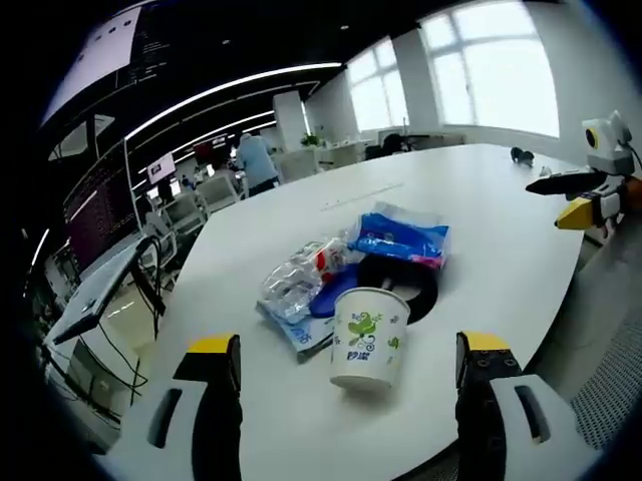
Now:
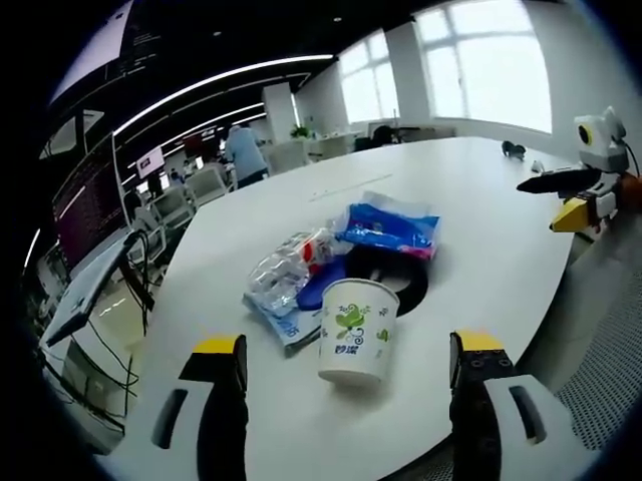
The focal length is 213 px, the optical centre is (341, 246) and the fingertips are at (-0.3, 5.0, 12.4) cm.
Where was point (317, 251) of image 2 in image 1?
[330, 260]
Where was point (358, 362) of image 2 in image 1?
[369, 368]
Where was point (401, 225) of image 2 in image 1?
[412, 235]
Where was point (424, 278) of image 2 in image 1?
[435, 286]
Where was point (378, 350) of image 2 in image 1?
[389, 356]
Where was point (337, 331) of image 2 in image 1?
[349, 338]
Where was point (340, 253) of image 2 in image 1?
[352, 261]
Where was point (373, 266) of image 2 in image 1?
[385, 275]
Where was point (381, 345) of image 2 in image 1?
[392, 352]
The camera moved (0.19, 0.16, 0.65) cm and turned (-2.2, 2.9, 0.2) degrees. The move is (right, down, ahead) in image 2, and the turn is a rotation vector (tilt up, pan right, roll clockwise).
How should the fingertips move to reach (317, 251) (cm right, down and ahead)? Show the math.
Match in image 1: (330, 260)
Lens distortion: small
Without the rotation = (330, 260) rotated by (2.2, -2.9, -0.2) degrees = (319, 252)
Disparity in x = 319 - 317 = 2 px, too small to triangulate
Estimated depth ≈ 27.2 cm
Right of the camera = (x - centre x) · depth / focal length = (317 - 341) · 27.2 / 213 = -3.1 cm
Down from the camera = (y - centre y) · depth / focal length = (251 - 246) · 27.2 / 213 = 0.6 cm
Offset = (right, down, depth) - fingertips = (-3.1, 0.6, 27.2) - (-0.3, 5.0, 12.4) = (-2.8, -4.4, 14.8) cm
Would the fingertips close on that exact spot? no
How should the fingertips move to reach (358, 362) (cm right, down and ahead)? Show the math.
Match in image 1: (369, 368)
Lens distortion: too large to triangulate
Estimated depth ≈ 13.6 cm
Right of the camera ≈ 1.2 cm
Down from the camera ≈ 8.3 cm
Offset = (right, down, depth) - fingertips = (1.2, 8.3, 13.6) - (-0.3, 5.0, 12.4) = (1.5, 3.3, 1.2) cm
Would the fingertips close on that exact spot? no
